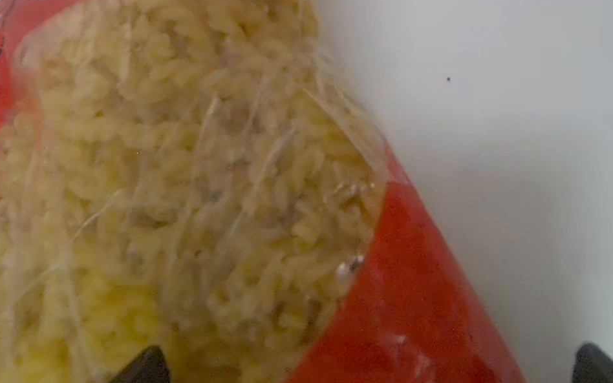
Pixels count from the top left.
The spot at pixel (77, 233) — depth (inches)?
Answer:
about 4.8 inches
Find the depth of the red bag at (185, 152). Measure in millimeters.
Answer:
about 113 millimeters
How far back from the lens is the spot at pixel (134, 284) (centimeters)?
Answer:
about 11.5 centimeters
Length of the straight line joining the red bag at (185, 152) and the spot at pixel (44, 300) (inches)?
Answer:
about 2.0 inches
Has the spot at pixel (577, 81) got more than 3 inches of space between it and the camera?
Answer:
yes
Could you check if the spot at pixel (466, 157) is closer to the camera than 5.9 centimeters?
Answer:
no
